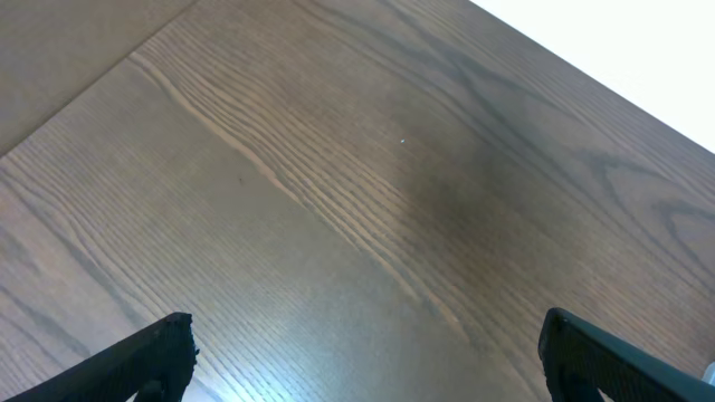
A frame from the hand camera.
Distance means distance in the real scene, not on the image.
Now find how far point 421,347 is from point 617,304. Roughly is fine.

roughly 212mm

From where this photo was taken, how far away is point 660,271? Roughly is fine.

roughly 386mm

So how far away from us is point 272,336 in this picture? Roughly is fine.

roughly 352mm

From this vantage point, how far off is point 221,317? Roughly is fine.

roughly 356mm

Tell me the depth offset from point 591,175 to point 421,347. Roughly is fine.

roughly -62mm

